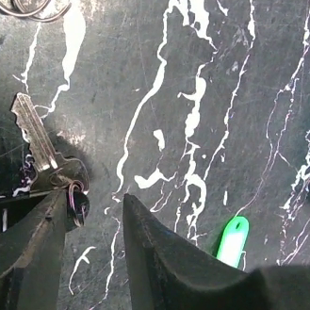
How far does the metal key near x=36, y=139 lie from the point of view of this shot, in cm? 13.6
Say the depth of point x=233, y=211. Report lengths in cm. 23.2
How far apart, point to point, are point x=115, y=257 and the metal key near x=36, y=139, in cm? 8.1
